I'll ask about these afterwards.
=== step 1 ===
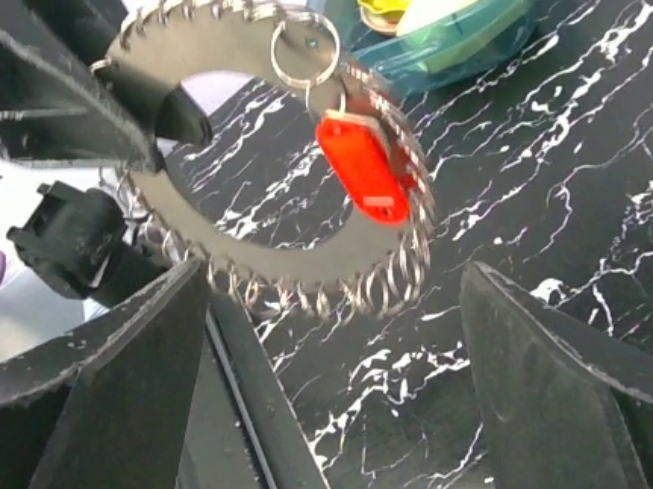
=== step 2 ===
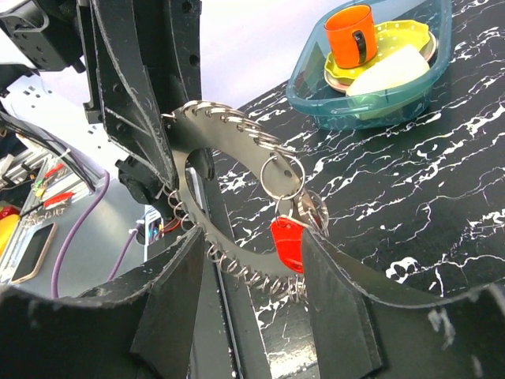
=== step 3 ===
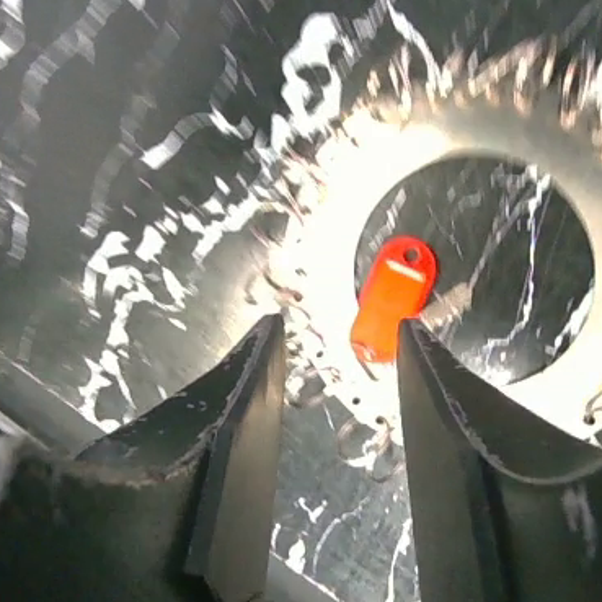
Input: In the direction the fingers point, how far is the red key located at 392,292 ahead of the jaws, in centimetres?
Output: Approx. 5.7 cm.
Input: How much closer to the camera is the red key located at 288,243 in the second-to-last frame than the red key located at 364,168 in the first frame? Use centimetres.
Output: 3.1 cm.
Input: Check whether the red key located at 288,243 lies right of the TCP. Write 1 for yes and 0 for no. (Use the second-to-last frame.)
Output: 1
